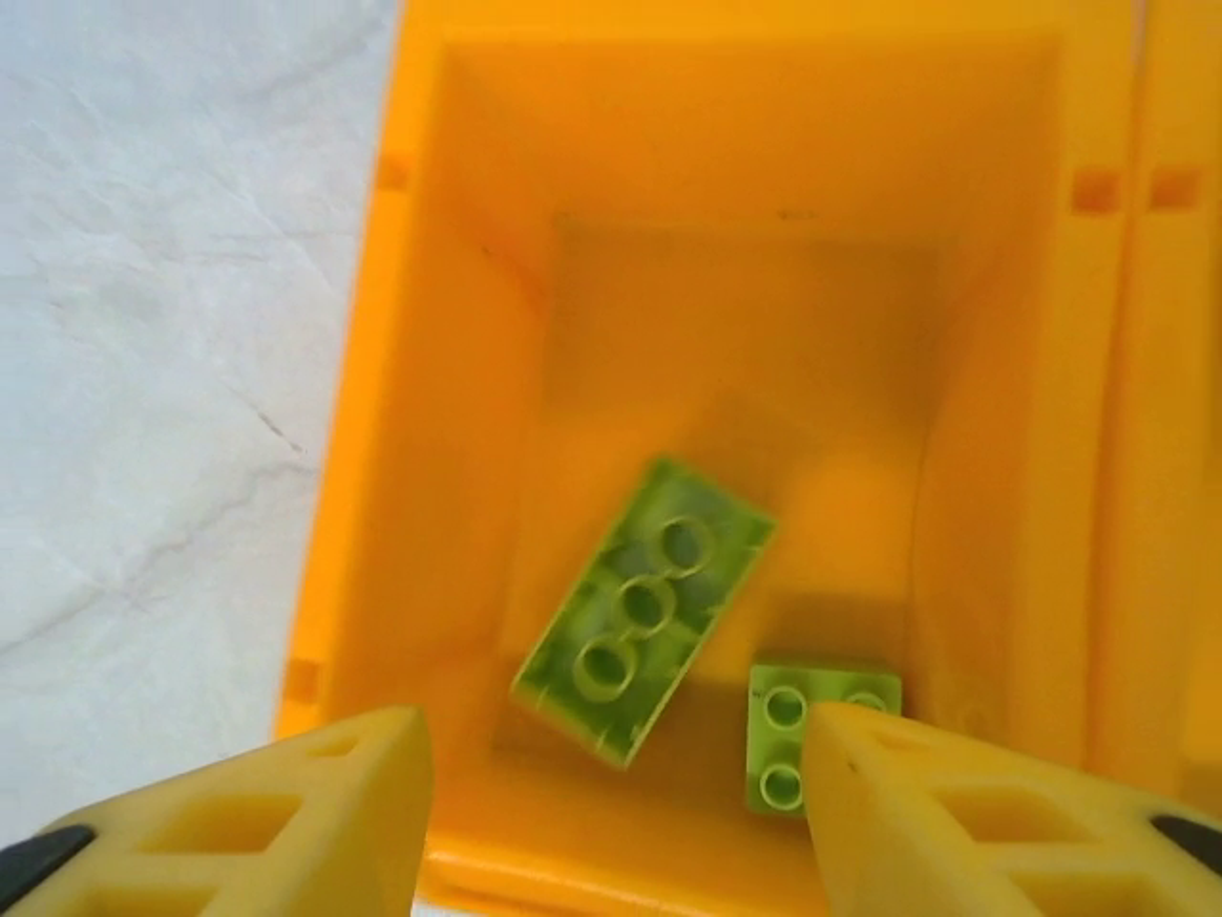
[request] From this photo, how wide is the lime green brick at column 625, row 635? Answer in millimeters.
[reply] 31mm
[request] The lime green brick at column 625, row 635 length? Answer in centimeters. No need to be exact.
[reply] 6cm
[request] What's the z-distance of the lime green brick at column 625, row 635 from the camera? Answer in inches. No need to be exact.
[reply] 7in
